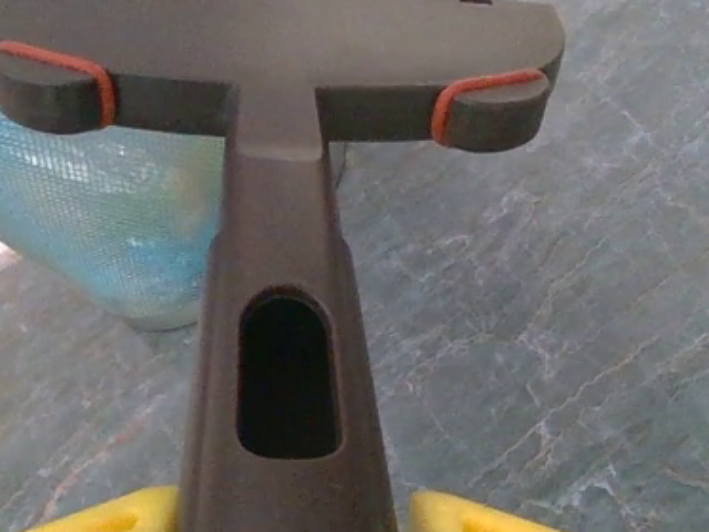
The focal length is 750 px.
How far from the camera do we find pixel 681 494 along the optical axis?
263 mm

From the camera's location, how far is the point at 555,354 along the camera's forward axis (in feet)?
1.054

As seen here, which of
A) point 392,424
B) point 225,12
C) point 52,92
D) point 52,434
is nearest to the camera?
point 52,92

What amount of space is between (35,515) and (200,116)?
1.206 feet

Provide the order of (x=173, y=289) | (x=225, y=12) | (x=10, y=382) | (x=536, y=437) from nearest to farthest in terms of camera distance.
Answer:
(x=225, y=12) → (x=536, y=437) → (x=173, y=289) → (x=10, y=382)

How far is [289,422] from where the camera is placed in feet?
0.285

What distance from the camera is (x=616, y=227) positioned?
13.52 inches

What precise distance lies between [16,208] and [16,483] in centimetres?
19.2

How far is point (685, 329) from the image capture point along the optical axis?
298mm

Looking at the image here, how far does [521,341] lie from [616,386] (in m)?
0.048

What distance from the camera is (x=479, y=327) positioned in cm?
34.9

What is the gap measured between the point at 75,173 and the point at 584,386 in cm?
25.9

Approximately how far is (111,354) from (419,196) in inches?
9.17

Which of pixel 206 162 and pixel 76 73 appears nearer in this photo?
pixel 76 73

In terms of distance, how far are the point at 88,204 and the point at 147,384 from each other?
0.418 feet

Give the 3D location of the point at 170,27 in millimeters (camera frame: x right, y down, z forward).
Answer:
(-41, -54, 163)

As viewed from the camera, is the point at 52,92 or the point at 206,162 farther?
the point at 206,162

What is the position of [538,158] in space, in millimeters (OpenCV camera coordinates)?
(96, -56, 394)

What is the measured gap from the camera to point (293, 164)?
0.128 metres

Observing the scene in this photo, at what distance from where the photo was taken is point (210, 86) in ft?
0.493

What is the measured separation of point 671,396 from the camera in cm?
28.5

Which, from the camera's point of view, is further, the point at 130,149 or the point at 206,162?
the point at 206,162

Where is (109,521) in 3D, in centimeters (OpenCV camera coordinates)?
(-2.7, 2.8, 8.0)
